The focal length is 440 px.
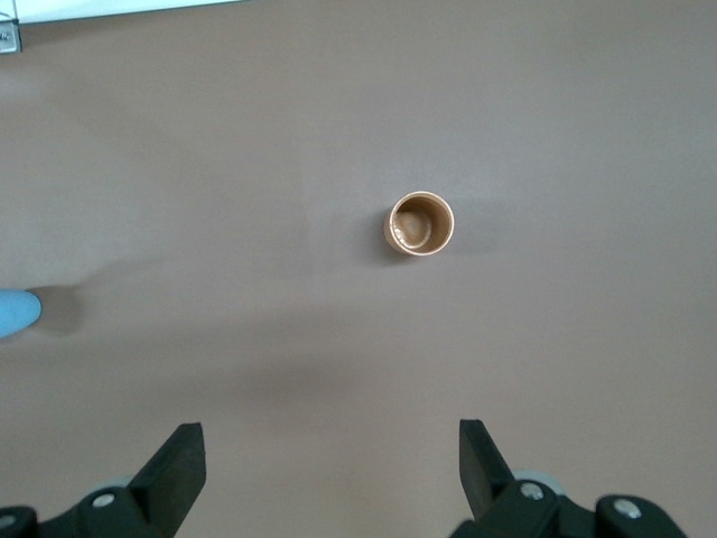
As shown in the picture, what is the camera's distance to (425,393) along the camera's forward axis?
2.252 ft

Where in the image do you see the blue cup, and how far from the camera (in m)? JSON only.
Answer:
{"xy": [17, 313], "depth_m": 0.617}

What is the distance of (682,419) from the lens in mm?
683

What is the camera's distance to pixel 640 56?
648 millimetres

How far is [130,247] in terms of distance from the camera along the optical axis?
67.7 cm

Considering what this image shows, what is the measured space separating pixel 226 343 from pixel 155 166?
0.976 ft

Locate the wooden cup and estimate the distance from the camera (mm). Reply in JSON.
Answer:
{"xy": [422, 222], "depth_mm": 651}

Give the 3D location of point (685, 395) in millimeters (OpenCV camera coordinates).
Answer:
(513, 197, 680)

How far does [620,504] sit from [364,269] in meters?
0.58

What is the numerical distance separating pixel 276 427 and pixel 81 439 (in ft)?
1.05

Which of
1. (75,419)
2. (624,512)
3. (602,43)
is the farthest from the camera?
(75,419)

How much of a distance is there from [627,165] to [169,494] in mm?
744

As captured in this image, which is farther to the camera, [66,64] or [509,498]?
[66,64]

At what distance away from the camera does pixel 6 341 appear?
0.69 m

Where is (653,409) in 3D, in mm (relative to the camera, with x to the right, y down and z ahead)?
(465, 221, 683)

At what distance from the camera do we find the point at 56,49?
65.8cm

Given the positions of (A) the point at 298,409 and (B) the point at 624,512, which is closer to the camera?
(B) the point at 624,512

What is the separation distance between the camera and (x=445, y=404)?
687mm

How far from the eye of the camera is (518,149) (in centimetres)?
66.0
